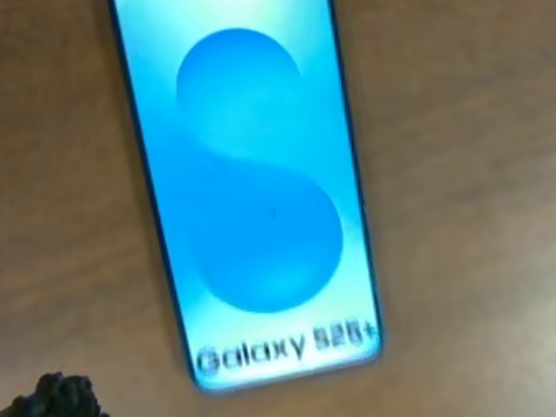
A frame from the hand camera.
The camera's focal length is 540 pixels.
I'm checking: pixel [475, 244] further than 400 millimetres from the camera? no
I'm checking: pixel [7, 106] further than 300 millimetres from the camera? no
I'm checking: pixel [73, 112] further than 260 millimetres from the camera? no
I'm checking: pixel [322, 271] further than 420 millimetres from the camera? no
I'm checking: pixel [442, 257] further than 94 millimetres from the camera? yes
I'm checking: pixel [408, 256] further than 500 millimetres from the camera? no
